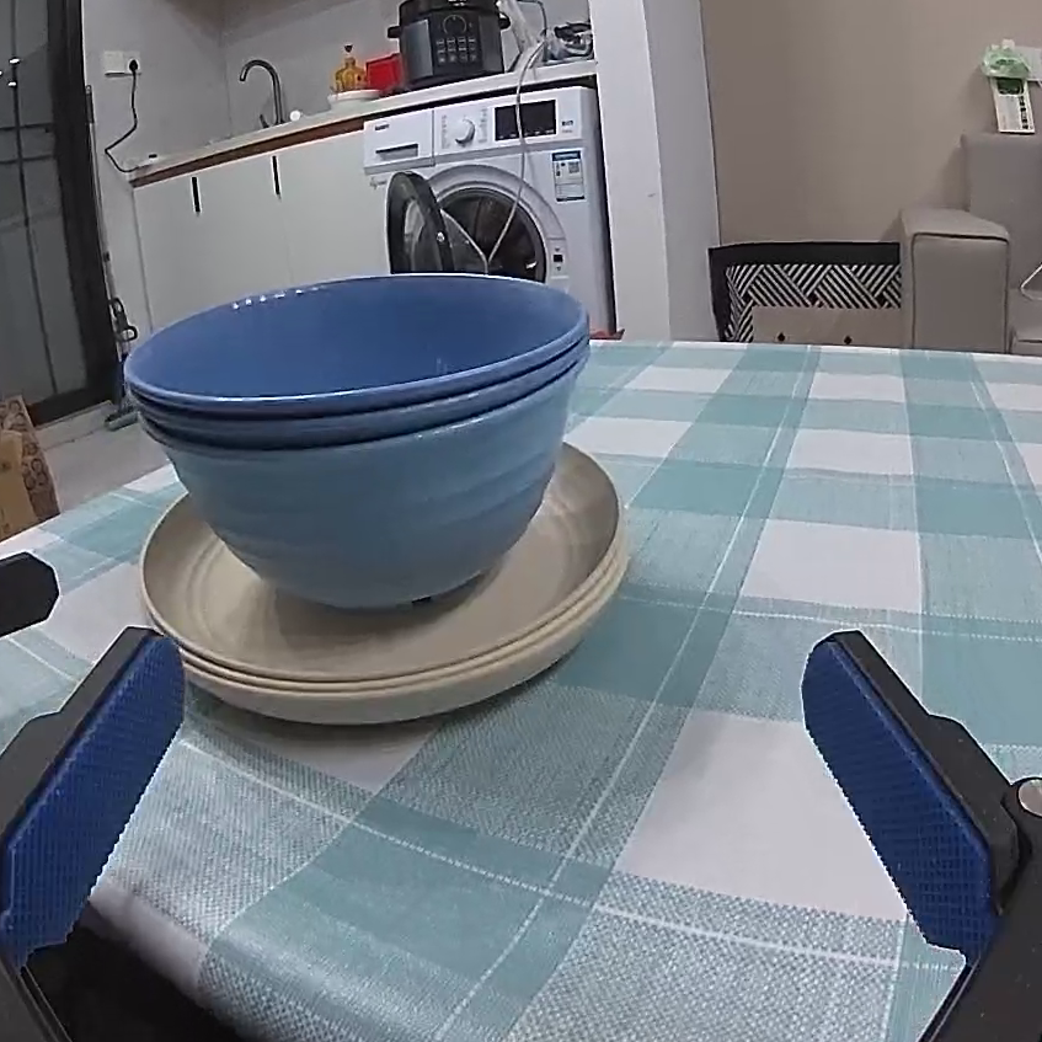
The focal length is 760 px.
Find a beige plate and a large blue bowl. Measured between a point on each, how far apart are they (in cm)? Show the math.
Beige plate: at (571, 556), depth ~ 28.6 cm
Large blue bowl: at (386, 523), depth ~ 21.4 cm
Difference in the image plane ~ 6.4 cm
Depth difference = 28.6 - 21.4 = 7.2 cm
Distance = sqrt(difference in the image plane**2 + depth difference**2) = sqrt(6.4**2 + 7.2**2) = 9.6 cm
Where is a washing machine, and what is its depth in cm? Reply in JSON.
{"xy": [517, 174], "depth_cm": 159.2}
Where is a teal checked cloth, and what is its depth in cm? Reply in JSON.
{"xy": [592, 918], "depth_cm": 14.4}
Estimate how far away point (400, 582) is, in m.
0.23
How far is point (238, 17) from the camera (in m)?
2.59
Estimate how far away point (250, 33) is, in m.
2.58
